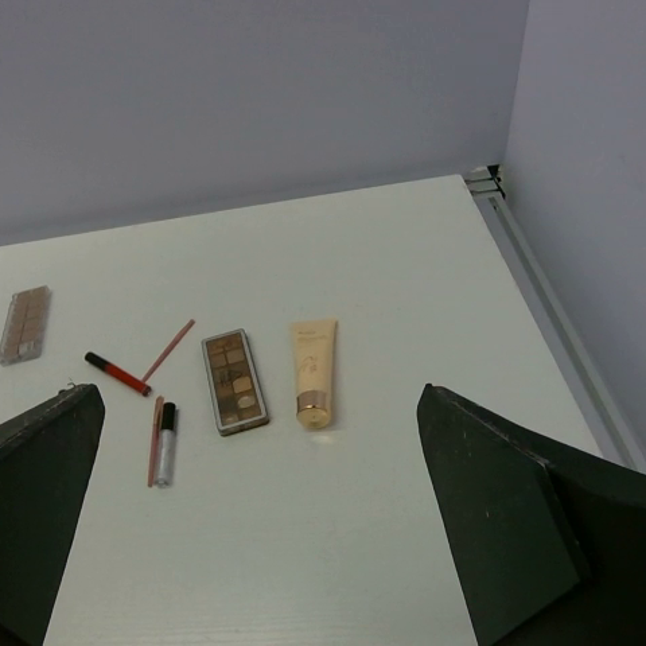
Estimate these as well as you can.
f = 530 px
Suppose the robot is aiming for the beige tube at (312, 337) but is positioned above the red gloss stick at (94, 360) by mistake. To fix this, should it move left or right? Answer: Right.
If someone pokes the left side of the red gloss stick at (94, 360) from the camera's perspective, does it slide farther or closer with respect to the palette at (232, 377)? Answer: Closer.
